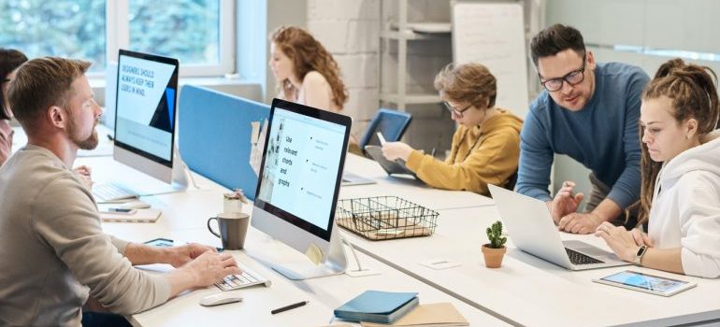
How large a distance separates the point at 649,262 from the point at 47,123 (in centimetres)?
143

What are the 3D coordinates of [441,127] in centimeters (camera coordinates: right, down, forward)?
(47, -21, 564)

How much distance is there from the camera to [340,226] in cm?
282

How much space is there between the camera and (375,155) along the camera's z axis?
366 centimetres

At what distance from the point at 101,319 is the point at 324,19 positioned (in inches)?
119

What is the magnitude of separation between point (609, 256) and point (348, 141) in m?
0.80

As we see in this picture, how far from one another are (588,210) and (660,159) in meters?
0.88

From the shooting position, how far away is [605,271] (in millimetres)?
2375

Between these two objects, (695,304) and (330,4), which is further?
(330,4)

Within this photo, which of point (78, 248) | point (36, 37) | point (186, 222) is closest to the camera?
point (78, 248)

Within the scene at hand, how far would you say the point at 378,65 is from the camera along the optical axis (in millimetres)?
5422

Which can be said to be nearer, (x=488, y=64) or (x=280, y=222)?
(x=280, y=222)

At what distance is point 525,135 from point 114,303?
166 cm

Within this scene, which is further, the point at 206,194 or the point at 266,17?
the point at 266,17

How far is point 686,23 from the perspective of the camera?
4453 mm

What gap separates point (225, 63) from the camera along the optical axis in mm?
5559

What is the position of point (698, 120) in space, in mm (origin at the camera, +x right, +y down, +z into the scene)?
(843, -108, 2469)

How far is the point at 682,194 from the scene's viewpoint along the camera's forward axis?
7.82 ft

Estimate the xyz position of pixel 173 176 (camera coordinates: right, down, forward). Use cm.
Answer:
(-65, 4, 345)

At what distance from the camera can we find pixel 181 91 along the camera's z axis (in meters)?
4.03

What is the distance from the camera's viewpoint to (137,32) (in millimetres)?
5312

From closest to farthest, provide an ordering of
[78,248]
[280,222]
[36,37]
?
[78,248], [280,222], [36,37]

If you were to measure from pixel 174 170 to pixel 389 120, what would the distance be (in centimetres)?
122
